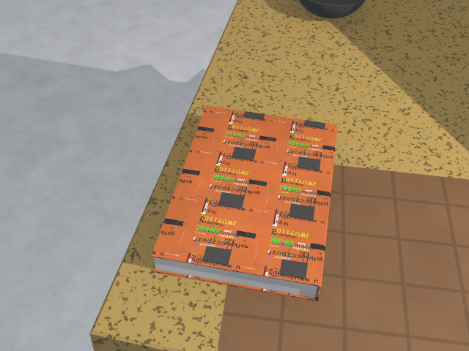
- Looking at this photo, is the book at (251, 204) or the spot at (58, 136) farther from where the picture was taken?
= spot at (58, 136)
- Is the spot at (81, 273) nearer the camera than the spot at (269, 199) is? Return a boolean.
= false
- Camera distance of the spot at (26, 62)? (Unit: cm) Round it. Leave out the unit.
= 177
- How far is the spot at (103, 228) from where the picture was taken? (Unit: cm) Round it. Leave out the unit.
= 133
